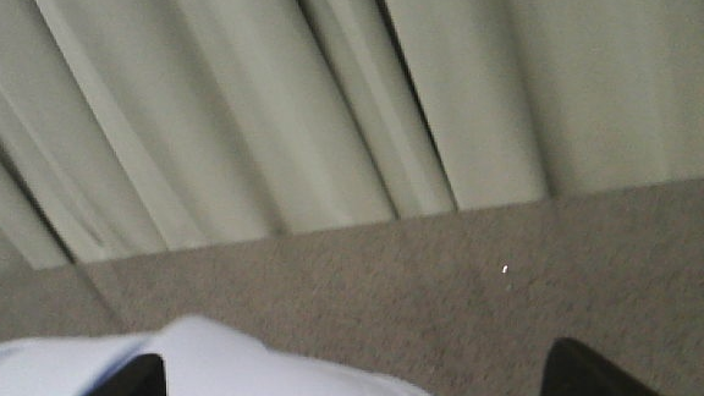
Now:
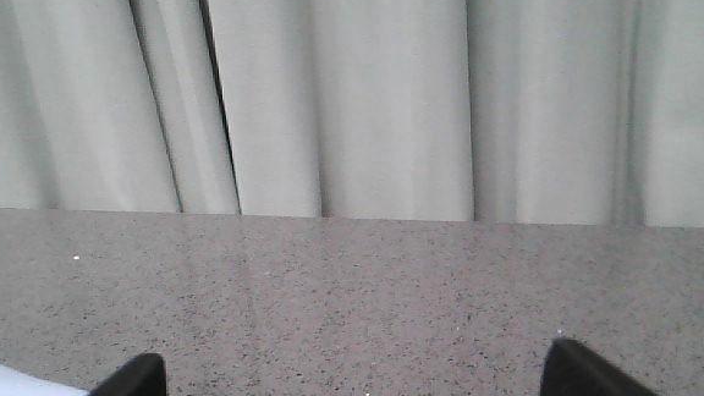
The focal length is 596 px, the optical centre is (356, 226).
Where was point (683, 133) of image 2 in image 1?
out of view
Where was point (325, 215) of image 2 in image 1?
[554, 193]
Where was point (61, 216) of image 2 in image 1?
[290, 243]
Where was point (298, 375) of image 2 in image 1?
out of view
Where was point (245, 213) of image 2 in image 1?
[462, 206]
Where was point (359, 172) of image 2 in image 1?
[587, 138]
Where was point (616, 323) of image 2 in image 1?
out of view
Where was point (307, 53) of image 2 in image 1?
[499, 21]
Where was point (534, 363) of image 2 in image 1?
out of view
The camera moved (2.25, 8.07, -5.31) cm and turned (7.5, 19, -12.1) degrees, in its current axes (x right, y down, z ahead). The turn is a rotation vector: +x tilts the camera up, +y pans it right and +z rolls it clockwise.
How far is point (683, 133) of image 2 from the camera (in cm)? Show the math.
In image 1: out of view, so can't triangulate
Depth ≈ 56.5 cm
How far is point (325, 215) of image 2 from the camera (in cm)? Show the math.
In image 1: (554, 193)
Lens distortion: small
Without the rotation = (554, 193) rotated by (-7.5, -19, 12.1) degrees = (345, 291)
Shift in y = 291 - 215 = 76 px
Pixels from centre = 291 - 226 = 65 px
Depth = (focal length · move down - pixels from centre · move ahead) / shift = (596 · 8.07 - 65 · (-5.31)) / 76 = (4809.72 - (-345.15)) / 76 = 5154.87 / 76 = 67.8 cm
